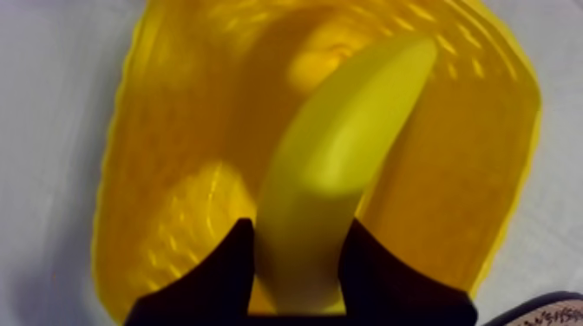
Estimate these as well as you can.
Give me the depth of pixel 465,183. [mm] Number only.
169

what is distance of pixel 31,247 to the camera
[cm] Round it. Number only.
27

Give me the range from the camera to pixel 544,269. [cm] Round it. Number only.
27

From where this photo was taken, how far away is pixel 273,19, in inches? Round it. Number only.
8

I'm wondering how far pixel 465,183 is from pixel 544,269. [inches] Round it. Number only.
9

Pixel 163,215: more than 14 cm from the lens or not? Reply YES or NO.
YES.

